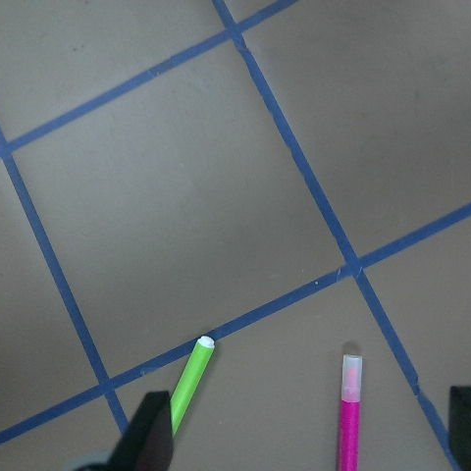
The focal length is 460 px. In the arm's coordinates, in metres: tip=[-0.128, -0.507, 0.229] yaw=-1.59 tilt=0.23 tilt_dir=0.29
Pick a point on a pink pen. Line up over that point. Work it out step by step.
Pink pen: pixel (351, 370)
Where the gripper would land: (309, 333)
Offset right in the picture ~ 0.035 m
Offset up in the picture ~ -0.028 m
Picture right, in the arm's axes = (cos(yaw), sin(yaw)) = (cos(-1.59), sin(-1.59)) = (-0.019, -1.000)
Picture up, in the arm's axes = (-sin(yaw), cos(yaw)) = (1.000, -0.019)
Move = offset right * picture right + offset up * picture up = 0.035 * (-0.019, -1.000) + (-0.028) * (1.000, -0.019) = (-0.029, -0.034) m
New position = tip + move = (-0.128, -0.507) + (-0.029, -0.034) = (-0.157, -0.541) m
Distance to move = sqrt((-0.029)**2 + (-0.034)**2) = 0.045 m
Lined up before moving (within 0.02 m)? 0.045 >= 0.02, so no
